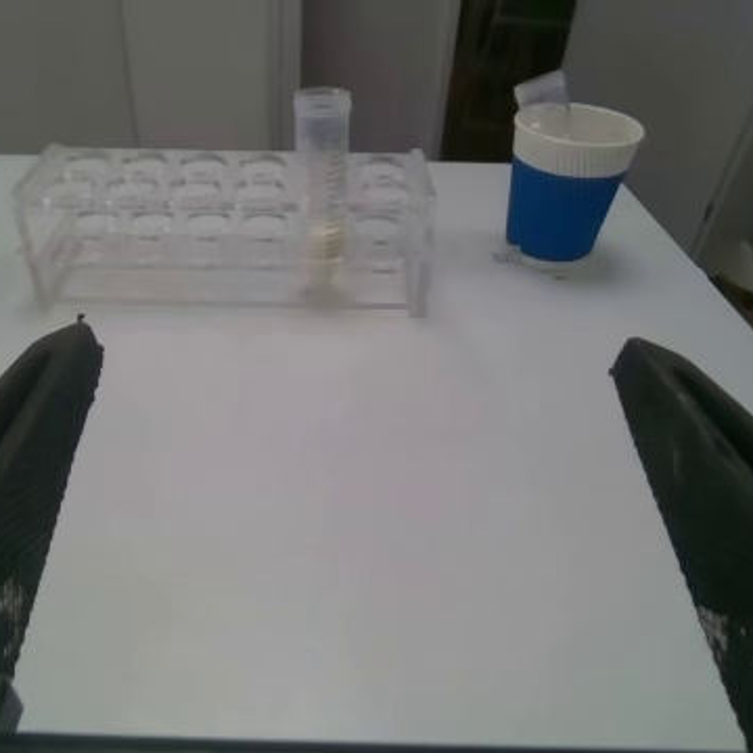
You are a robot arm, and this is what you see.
Prompt: For the cup @ (578, 139), is its width over 2 inches?
A. No
B. Yes
Response: B

Prompt: So how long's the cup @ (578, 139)?
A. 4 inches
B. 6 inches
Response: A

Prompt: How far does the cup @ (578, 139) lie from the point of view of this shot?
A. 8 inches
B. 36 inches
C. 17 inches
Response: C

